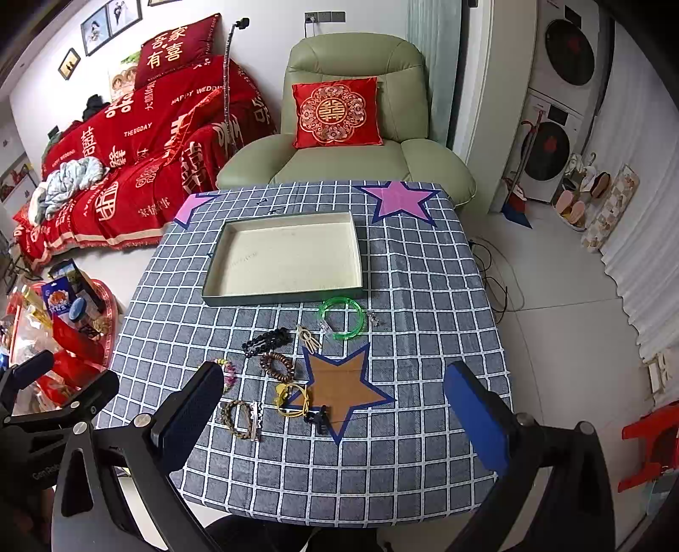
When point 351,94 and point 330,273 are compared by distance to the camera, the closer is point 330,273.
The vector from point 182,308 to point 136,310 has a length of 13.4 cm.
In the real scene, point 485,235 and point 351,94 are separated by 106.5 cm, point to point.
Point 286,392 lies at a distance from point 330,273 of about 23.2 cm.
